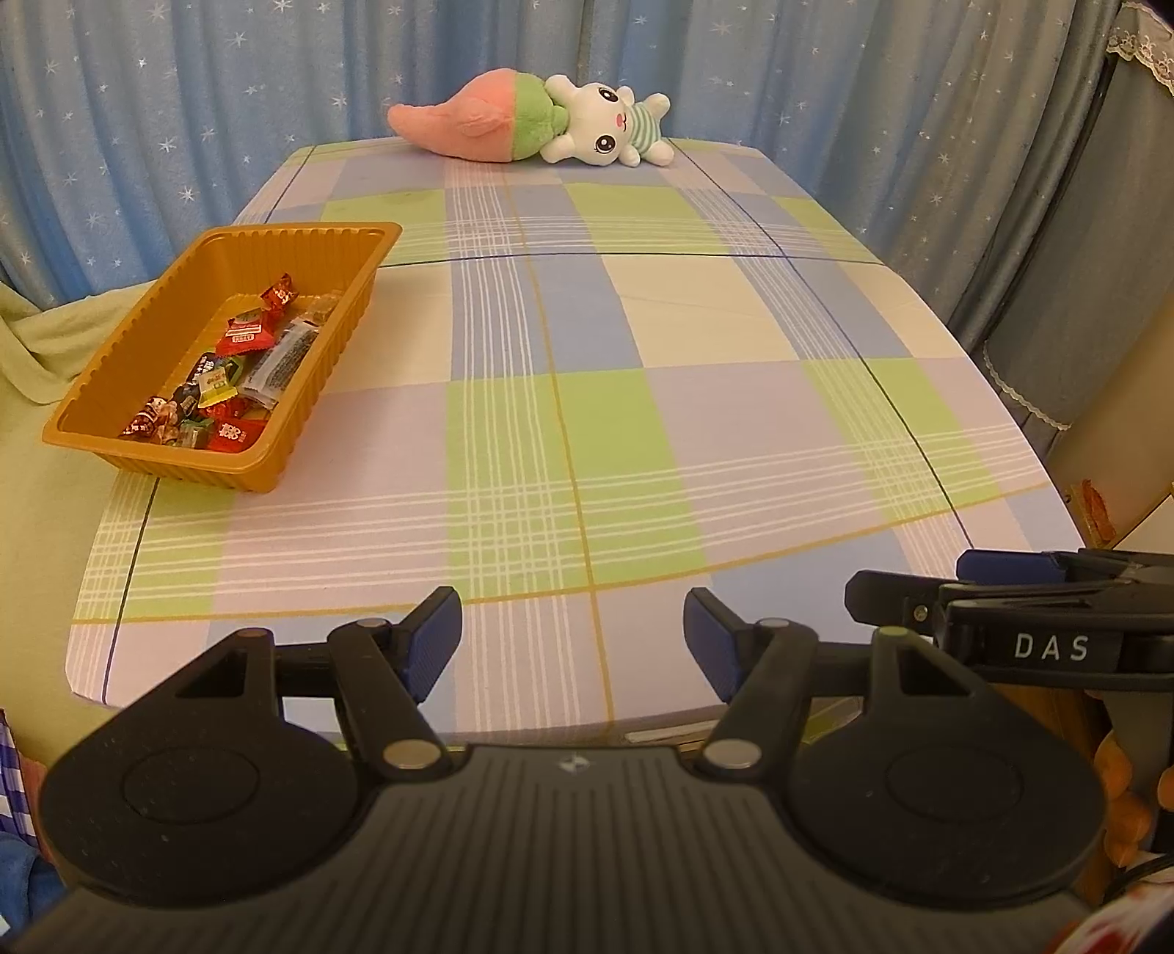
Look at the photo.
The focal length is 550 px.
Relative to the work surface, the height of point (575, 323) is 0.000 m.
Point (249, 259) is 0.039 m above the work surface.
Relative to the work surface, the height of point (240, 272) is 0.026 m.
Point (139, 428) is 0.021 m above the work surface.
